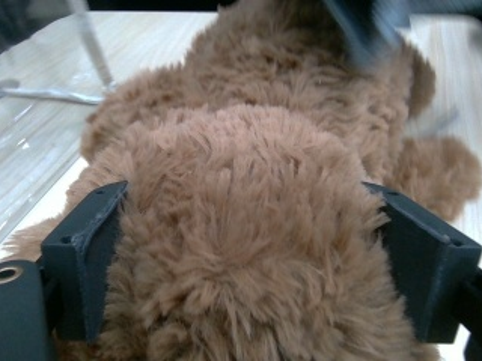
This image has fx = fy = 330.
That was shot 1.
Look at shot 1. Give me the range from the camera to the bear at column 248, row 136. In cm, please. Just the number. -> 10.5
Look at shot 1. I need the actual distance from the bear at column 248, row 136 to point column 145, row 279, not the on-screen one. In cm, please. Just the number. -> 5.3
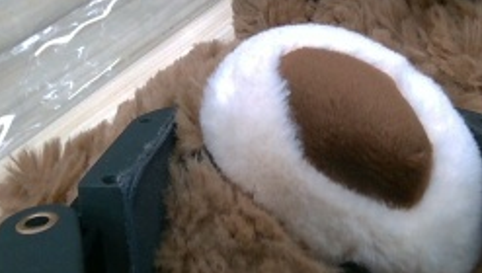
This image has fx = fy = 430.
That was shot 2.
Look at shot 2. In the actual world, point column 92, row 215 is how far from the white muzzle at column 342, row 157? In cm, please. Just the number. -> 4.6
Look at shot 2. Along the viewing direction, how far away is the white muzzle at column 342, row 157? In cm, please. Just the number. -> 8.1
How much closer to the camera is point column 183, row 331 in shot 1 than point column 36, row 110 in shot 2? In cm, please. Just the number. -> 20.9
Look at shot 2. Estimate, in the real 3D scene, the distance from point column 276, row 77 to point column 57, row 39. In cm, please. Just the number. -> 28.6
